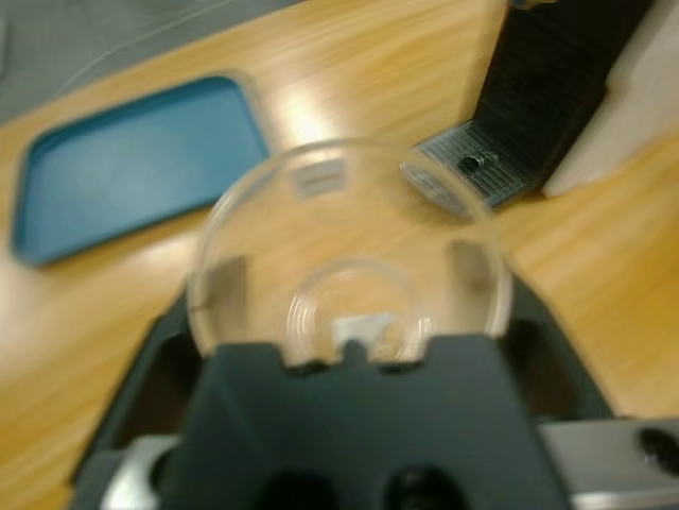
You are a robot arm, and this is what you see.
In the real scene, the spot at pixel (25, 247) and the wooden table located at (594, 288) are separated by 0.46 m, point to point.
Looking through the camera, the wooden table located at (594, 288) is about 0.22 m away.
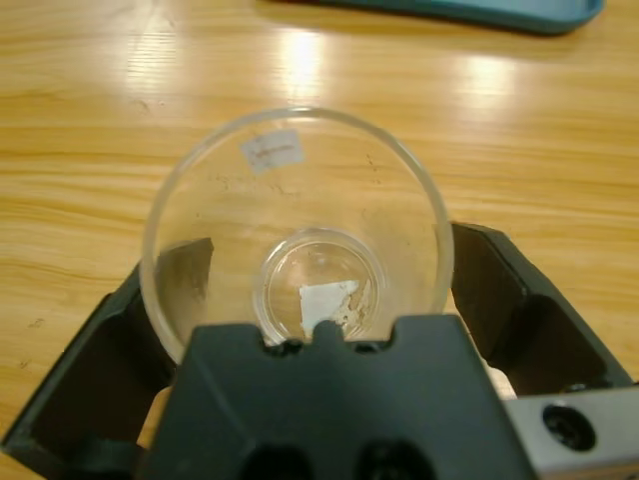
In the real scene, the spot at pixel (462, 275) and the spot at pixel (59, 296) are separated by 0.19 m, point to point.
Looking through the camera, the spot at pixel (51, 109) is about 0.19 m away.
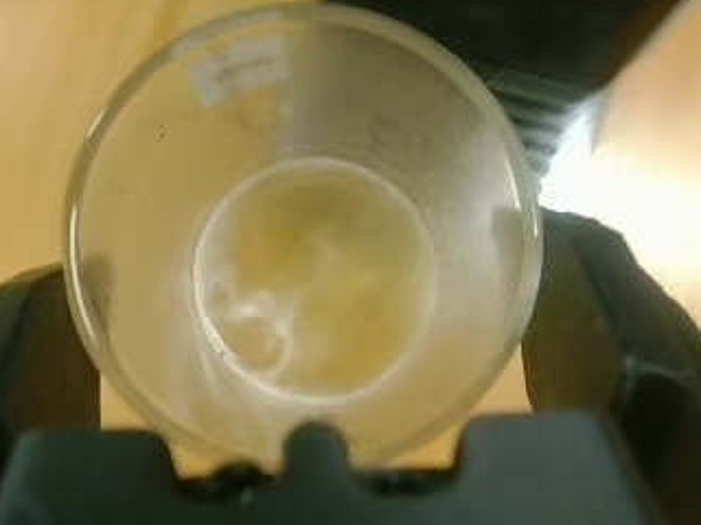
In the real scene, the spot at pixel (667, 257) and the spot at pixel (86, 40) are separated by 0.20 m, point to point.
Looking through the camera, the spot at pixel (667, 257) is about 0.20 m away.
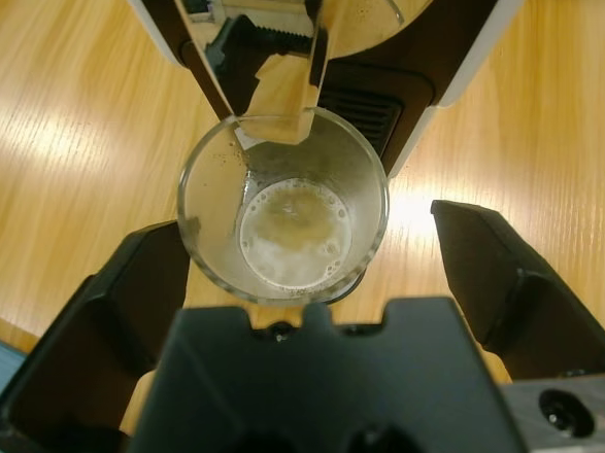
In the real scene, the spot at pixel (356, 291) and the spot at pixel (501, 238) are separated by 0.12 m, point to point.
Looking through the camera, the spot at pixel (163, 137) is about 0.23 m away.
